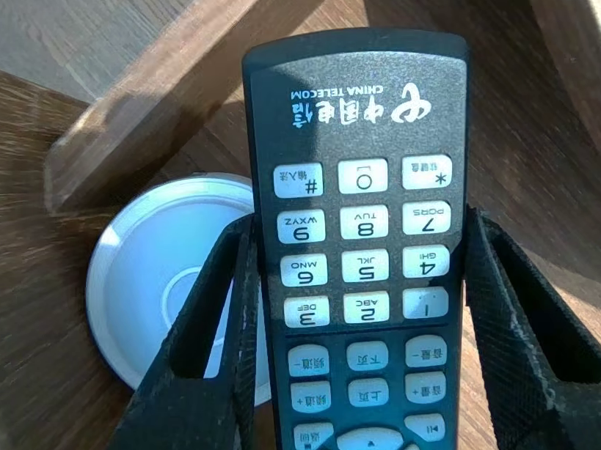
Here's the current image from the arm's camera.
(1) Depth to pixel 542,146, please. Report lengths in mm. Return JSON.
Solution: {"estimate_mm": 198}
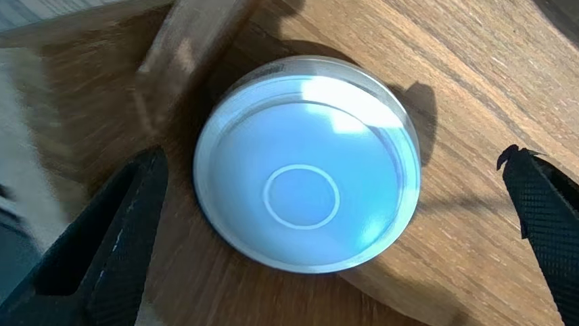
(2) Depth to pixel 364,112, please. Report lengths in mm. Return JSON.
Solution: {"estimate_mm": 134}
